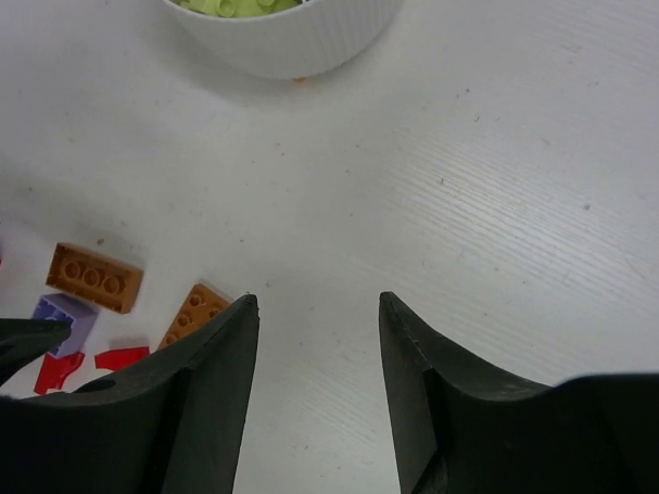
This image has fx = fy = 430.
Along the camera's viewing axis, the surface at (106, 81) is 30.8 cm out.
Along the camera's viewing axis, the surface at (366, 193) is 27.6 cm out.
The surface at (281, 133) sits 28.6 cm from the camera.
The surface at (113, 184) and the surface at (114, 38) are 10.5 cm apart.
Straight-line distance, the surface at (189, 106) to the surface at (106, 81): 6.8 cm.
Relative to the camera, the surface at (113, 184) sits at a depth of 30.6 cm.
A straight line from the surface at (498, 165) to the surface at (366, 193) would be 8.3 cm long.
